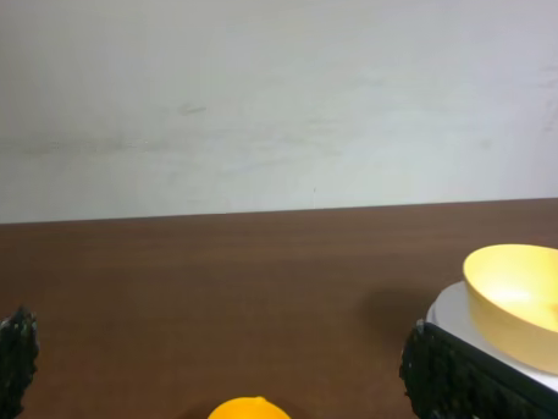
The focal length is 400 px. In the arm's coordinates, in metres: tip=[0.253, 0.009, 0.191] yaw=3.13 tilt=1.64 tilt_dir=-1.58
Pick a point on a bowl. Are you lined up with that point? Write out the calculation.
Bowl: pixel (541, 290)
Going straight down, the gripper lands: below the picture
Gap right in the picture ≈ 0.267 m
Gap up in the picture ≈ 0.214 m
Picture right, in the arm's axes = (cos(yaw), sin(yaw)) = (cos(3.13), sin(3.13)) = (-1.000, 0.012)
Picture up, in the arm's axes = (-sin(yaw), cos(yaw)) = (-0.012, -1.000)
Move = gap right * picture right + gap up * picture up = 0.267 * (-1.000, 0.012) + 0.214 * (-0.012, -1.000) = (-0.270, -0.211) m
Target = tip + move = (0.253, 0.009) + (-0.270, -0.211) = (-0.017, -0.202) m
Length of the move = sqrt((-0.270)^2 + (-0.211)^2) = 0.343 m
Lined up (within 0.02 m)? 0.343 >= 0.02, so no
